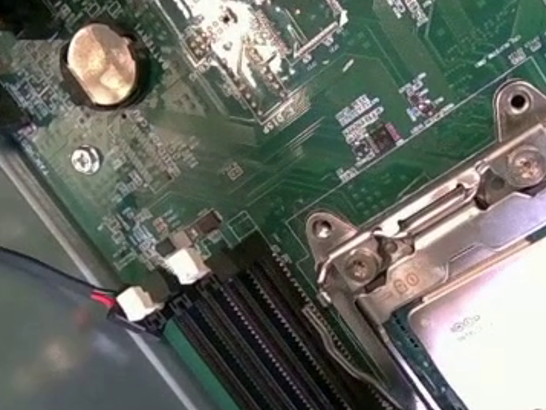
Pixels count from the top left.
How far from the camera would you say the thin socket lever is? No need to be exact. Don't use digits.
Sixteen centimetres.
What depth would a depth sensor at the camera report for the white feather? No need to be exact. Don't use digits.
Not found.
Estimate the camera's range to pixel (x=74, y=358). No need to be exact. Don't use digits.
Sixteen centimetres.
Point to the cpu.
(x=531, y=331)
